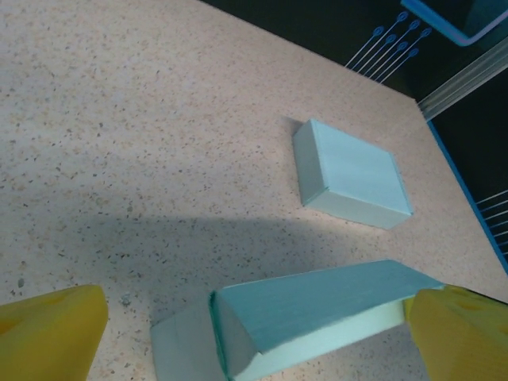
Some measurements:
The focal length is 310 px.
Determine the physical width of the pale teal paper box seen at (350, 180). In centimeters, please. 16.5
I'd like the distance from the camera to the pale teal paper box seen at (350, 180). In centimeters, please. 35.9
